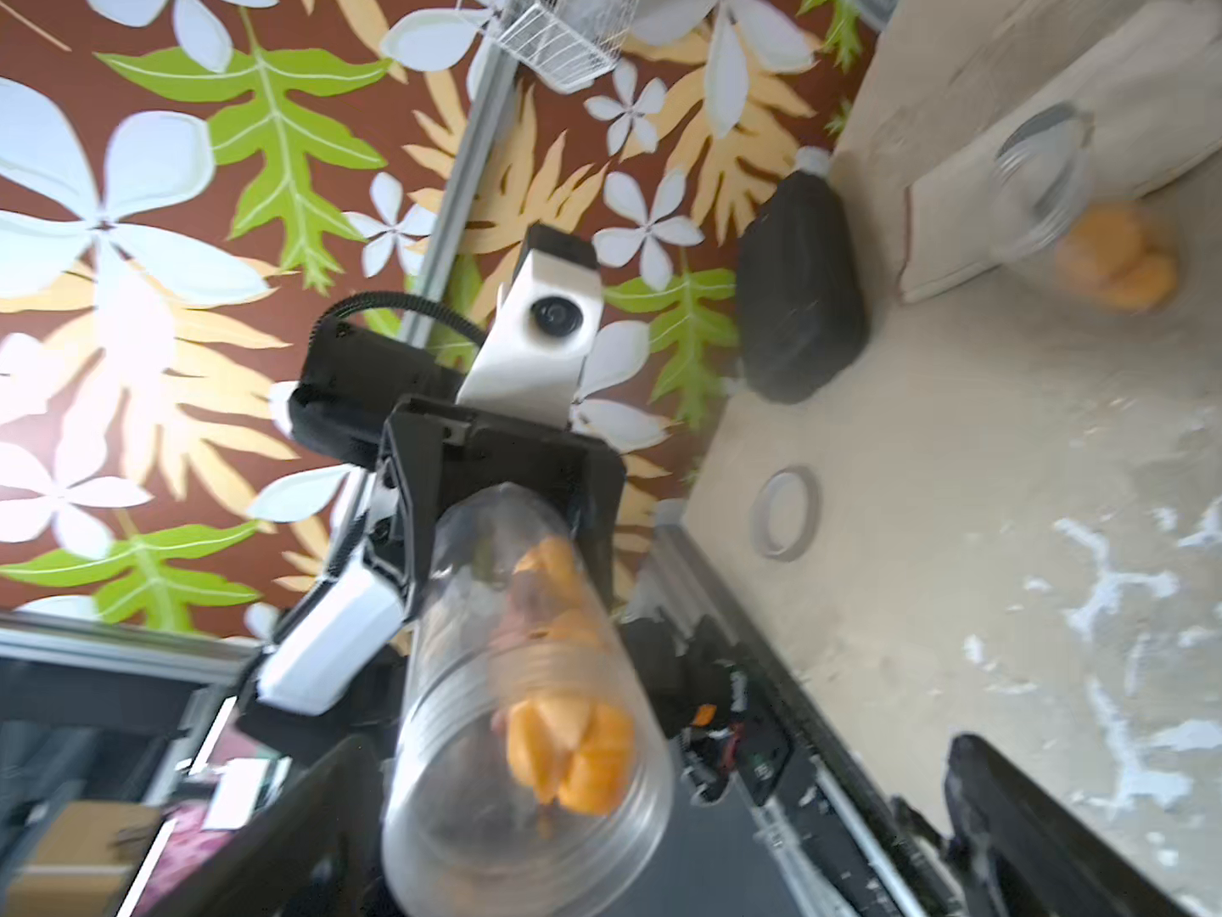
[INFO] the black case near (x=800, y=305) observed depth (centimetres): 57.6
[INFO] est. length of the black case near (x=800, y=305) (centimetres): 24.7
